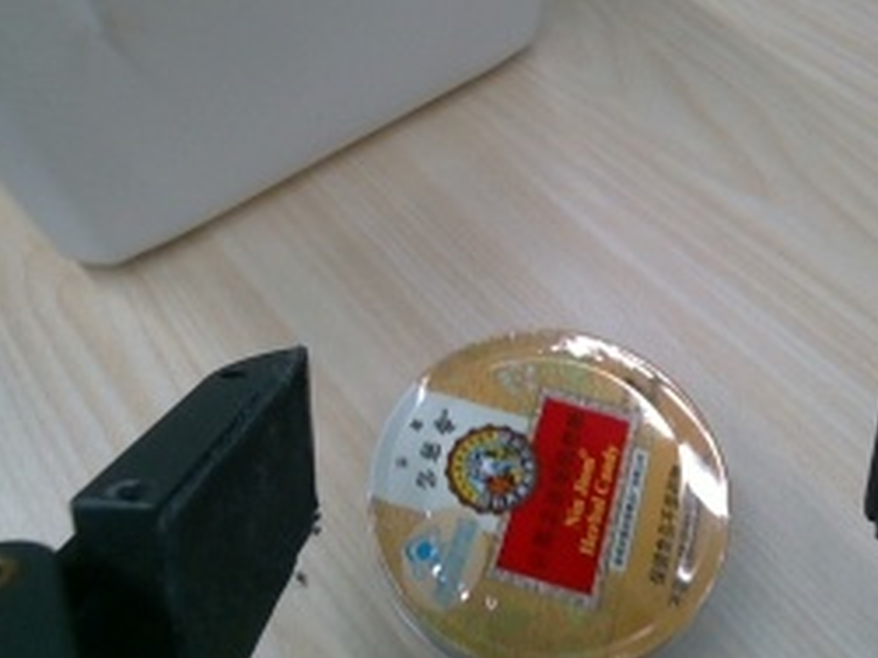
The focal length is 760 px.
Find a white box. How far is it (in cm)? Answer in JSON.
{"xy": [155, 57], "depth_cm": 15.3}
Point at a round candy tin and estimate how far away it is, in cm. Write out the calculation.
Location: (550, 491)
Opposite edges: (372, 509), (725, 509)
Apparent size = 725 - 372 = 353 px
Actual size ≈ 6.7 cm
Distance = focal length * actual size / apparent size = 760 * 6.7 / 353 = 14.4 cm
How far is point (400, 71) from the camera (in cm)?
20.9
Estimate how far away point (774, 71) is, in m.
0.254
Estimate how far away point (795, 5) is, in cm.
27.4
